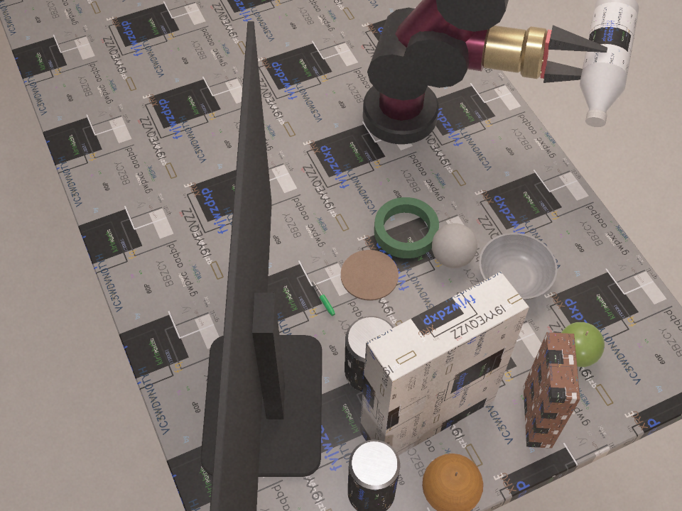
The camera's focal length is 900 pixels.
Operator: Distance, the spot at pixel (444, 39) to the monitor at (257, 343)?
Robot: roughly 58 centimetres
Operator: Distance, the spot at pixel (381, 267) to the ball at (454, 245)?
Robot: roughly 13 centimetres
Operator: Distance, the box at (550, 389) to the spot at pixel (144, 304)?
Robot: roughly 64 centimetres
Operator: Distance, the spot at pixel (467, 464) to the coaster at (369, 275)?
Robot: roughly 36 centimetres
